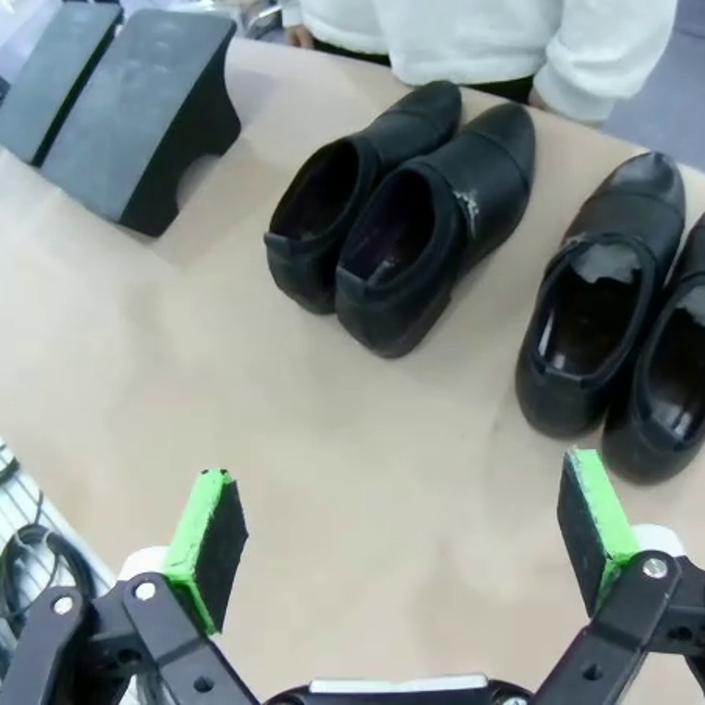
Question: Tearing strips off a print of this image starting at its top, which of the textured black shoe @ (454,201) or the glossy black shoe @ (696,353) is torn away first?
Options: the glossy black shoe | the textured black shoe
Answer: the textured black shoe

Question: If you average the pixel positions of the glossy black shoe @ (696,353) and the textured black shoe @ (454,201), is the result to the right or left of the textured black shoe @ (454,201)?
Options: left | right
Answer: right

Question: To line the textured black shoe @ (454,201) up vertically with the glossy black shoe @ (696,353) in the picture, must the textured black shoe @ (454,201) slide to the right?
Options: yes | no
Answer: yes

